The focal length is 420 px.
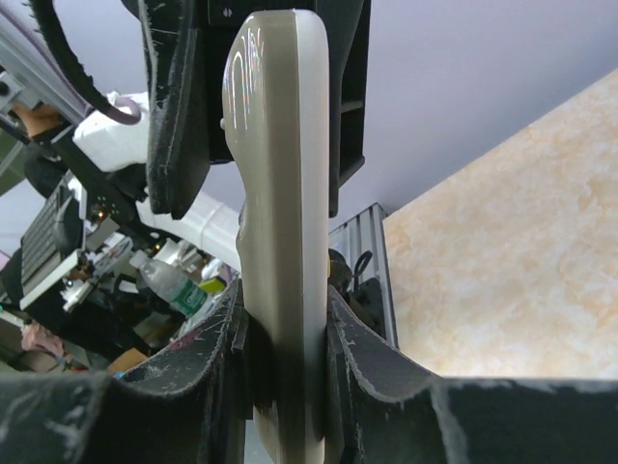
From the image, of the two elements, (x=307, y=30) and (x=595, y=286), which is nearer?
(x=307, y=30)

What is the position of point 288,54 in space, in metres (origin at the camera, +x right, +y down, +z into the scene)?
(-0.004, -0.032, 0.076)

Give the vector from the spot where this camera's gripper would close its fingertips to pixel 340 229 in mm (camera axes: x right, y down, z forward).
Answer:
(67, -26, 666)

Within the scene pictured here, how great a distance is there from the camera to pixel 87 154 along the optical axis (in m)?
0.43

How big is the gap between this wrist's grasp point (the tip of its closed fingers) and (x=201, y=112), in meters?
0.07

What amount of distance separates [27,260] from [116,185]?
49.9 centimetres

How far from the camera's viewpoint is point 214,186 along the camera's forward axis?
2.569 ft

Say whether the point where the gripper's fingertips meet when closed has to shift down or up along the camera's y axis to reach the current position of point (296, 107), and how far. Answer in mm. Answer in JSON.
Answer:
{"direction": "up", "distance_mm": 45}

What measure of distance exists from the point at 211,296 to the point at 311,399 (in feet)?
3.00

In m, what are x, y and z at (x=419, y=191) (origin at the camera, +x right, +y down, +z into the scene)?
(0.201, -0.073, 0.765)

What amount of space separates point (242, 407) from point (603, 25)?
73.9 centimetres

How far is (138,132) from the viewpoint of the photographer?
383mm

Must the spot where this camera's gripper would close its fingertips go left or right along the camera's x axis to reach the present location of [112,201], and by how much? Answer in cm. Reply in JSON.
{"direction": "left", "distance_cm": 22.3}

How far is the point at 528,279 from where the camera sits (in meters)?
0.43

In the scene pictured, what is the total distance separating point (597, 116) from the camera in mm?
531

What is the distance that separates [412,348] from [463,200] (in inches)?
9.51

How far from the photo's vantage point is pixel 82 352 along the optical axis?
3.09m

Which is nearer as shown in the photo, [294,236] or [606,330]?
[294,236]

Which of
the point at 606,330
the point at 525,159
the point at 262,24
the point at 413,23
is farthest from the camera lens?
the point at 413,23

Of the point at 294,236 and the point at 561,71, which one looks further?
the point at 561,71

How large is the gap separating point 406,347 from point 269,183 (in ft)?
1.46

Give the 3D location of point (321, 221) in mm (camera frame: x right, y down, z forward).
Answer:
(3, -2, 91)

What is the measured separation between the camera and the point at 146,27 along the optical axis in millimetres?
125

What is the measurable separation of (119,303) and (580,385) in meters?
3.35

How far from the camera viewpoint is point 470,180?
62.6 cm

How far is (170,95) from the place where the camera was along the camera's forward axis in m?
0.12

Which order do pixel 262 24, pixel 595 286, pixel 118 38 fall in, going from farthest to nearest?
1. pixel 118 38
2. pixel 595 286
3. pixel 262 24
